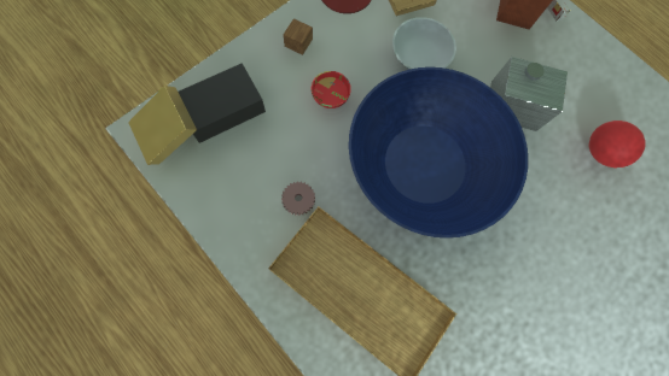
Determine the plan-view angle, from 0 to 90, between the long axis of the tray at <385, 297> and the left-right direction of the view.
38°

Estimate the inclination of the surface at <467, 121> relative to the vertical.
42°

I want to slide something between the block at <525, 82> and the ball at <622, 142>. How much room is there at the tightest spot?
6.6 centimetres

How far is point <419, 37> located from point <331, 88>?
16.6 centimetres

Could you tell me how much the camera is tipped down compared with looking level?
75°

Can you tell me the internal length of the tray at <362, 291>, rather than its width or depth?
21.8 centimetres

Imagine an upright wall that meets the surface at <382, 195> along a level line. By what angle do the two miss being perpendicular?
51°

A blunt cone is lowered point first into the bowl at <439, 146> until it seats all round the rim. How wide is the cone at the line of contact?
22.3 centimetres

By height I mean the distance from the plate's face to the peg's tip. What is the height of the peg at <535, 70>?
0.7 centimetres

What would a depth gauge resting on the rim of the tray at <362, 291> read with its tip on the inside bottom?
1.4 centimetres

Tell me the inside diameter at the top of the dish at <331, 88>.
5.5 centimetres

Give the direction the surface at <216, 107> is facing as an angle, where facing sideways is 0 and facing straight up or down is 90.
90°

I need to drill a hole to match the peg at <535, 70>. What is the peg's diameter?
2.4 centimetres

